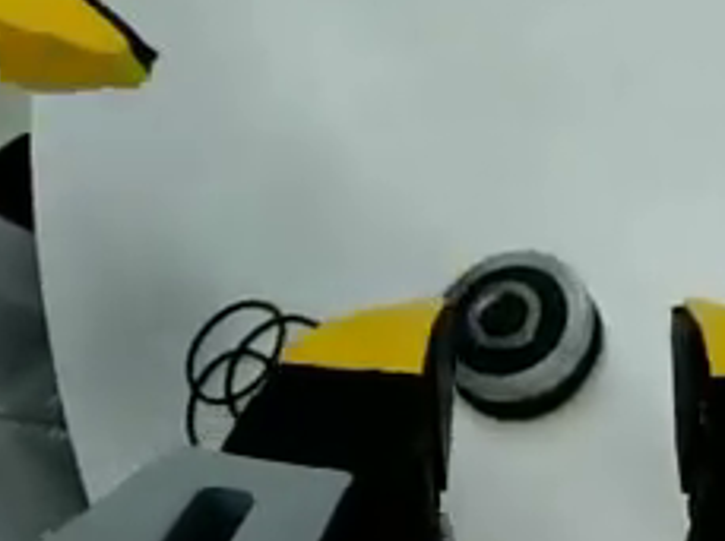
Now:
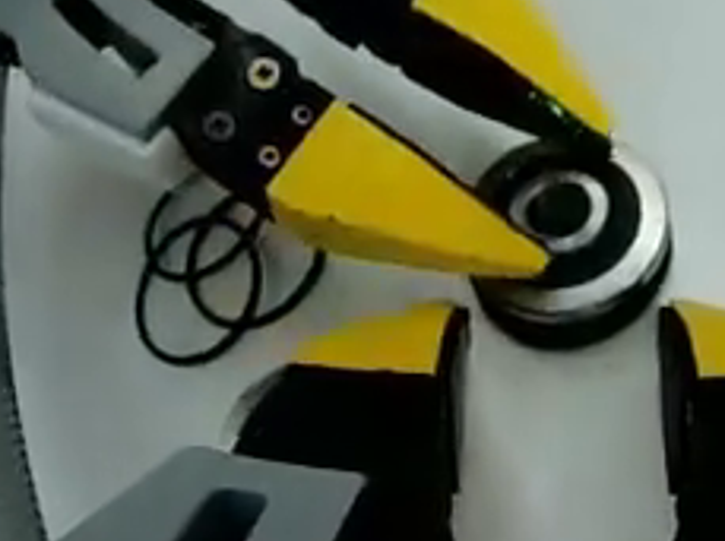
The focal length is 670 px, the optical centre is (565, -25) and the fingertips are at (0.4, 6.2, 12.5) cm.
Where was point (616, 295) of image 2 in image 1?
[558, 376]
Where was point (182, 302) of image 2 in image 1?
[225, 419]
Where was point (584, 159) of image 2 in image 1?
[522, 274]
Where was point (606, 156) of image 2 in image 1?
[538, 263]
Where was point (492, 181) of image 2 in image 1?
[450, 297]
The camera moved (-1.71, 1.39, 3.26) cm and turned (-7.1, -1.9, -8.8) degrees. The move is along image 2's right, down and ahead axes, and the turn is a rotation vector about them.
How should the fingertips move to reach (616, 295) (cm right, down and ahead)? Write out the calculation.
In image 1: (558, 376)
Lens distortion: too large to triangulate
Depth ≈ 11.1 cm
Right of the camera ≈ 0.9 cm
Down from the camera ≈ 5.8 cm
Offset = (right, down, depth) - fingertips = (0.9, 5.8, 11.1) - (0.4, 6.2, 12.5) = (0.5, -0.4, -1.4) cm
Is that point where the fingertips would close? yes
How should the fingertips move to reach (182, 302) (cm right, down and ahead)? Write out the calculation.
In image 1: (225, 419)
Lens distortion: too large to triangulate
Depth ≈ 13.7 cm
Right of the camera ≈ -9.9 cm
Down from the camera ≈ 8.4 cm
Offset = (right, down, depth) - fingertips = (-9.9, 8.4, 13.7) - (0.4, 6.2, 12.5) = (-10.3, 2.2, 1.2) cm
Is that point where the fingertips would close? no
